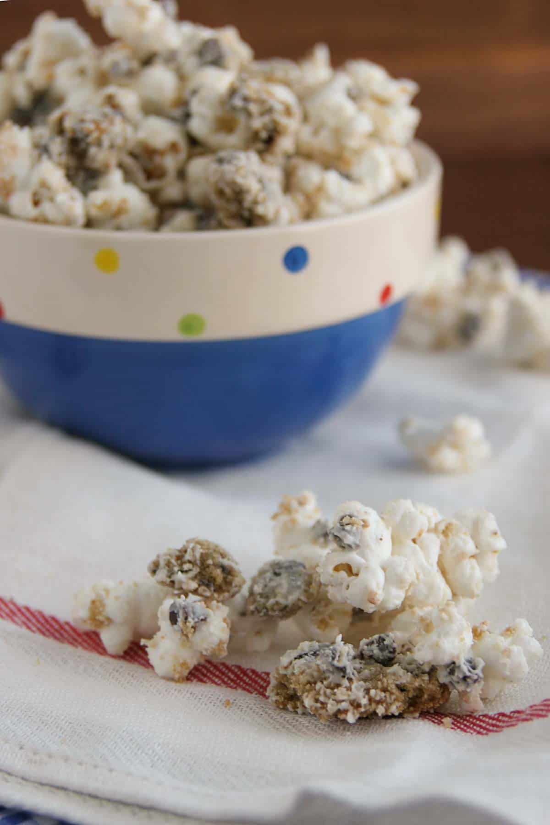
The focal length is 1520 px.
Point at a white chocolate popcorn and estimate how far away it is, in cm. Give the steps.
Pixel: (354, 680)
Endpoints: (271, 679), (447, 687)
Apparent size = √((447 − 271)² + (687 − 679)²) = 176 px
Physical size ≈ 4.8 cm
Distance = focal length × physical size ÷ apparent size = 1520 × 4.8 ÷ 176 = 41.5 cm
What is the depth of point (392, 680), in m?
0.410
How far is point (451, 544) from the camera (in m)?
0.441
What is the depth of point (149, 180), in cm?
53.2
